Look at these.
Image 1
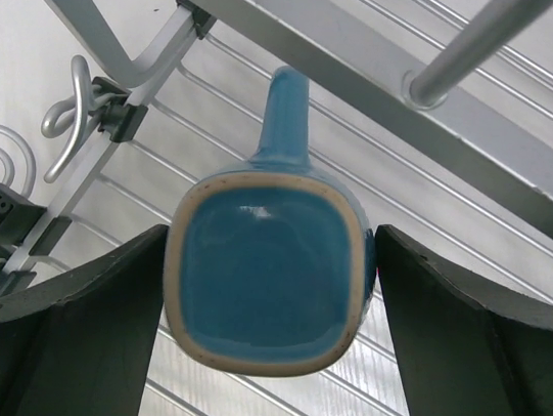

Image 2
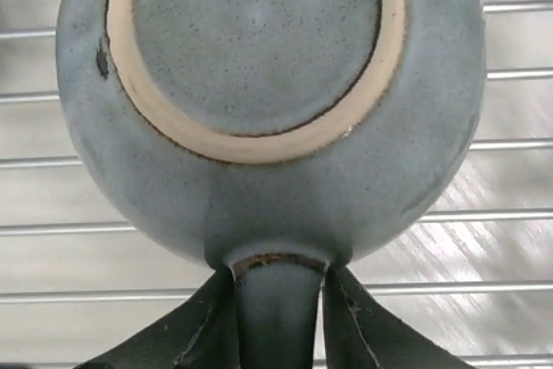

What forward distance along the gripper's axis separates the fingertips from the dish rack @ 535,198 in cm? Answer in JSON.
{"value_cm": 5.2}

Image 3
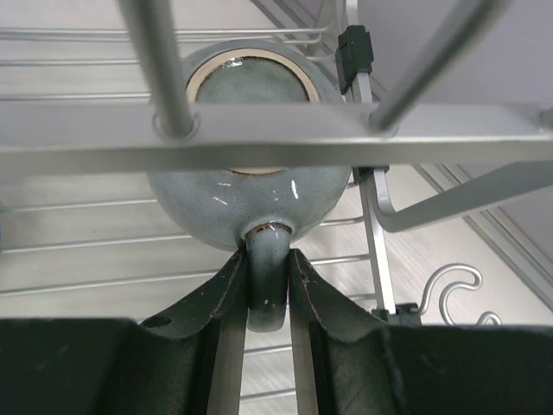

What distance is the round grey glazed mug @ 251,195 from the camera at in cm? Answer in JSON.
{"value_cm": 12.6}

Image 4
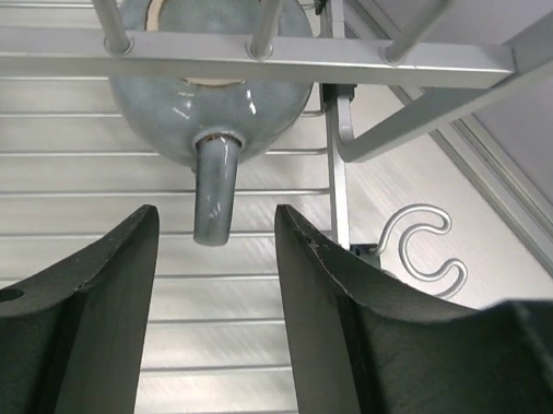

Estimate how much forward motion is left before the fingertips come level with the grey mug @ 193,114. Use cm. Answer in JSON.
{"value_cm": 4.0}

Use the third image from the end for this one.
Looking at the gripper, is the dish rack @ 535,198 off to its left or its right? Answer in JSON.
{"value": "right"}

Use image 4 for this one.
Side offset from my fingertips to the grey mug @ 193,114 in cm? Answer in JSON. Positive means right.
{"right_cm": -0.9}

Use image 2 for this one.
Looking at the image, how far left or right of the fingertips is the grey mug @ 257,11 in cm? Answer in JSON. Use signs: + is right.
{"right_cm": -0.4}

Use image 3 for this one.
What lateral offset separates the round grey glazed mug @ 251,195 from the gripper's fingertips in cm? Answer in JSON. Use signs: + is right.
{"right_cm": -0.6}

